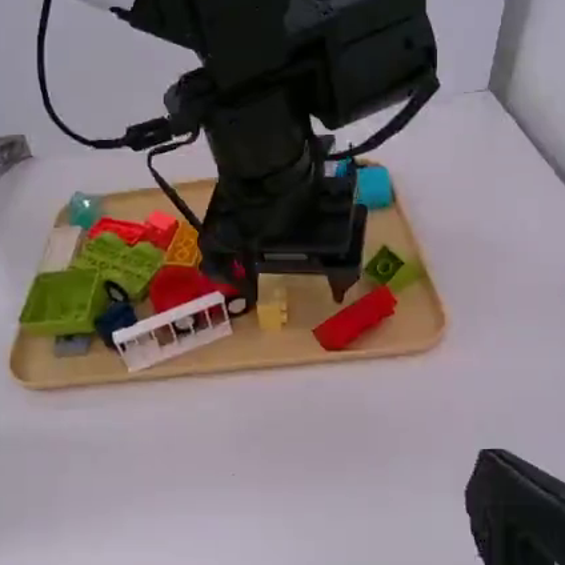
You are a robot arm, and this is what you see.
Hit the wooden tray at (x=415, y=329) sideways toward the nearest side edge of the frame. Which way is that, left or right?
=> right
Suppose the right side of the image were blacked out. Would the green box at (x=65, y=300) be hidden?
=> no
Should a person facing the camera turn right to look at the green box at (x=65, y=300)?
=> yes
